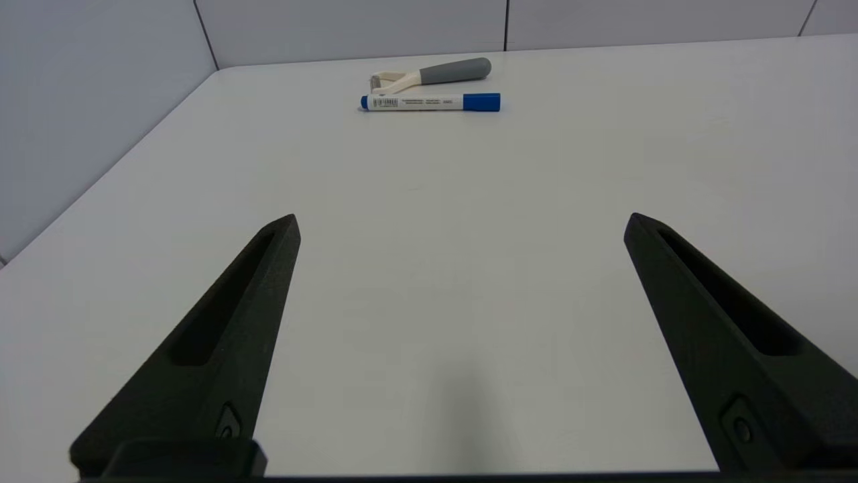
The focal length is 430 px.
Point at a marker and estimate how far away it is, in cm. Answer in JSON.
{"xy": [421, 101], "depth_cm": 45.1}
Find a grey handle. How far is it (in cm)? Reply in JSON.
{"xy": [472, 69], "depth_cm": 50.9}
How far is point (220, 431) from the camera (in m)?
0.07
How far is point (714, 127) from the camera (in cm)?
40.2
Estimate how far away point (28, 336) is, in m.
0.25
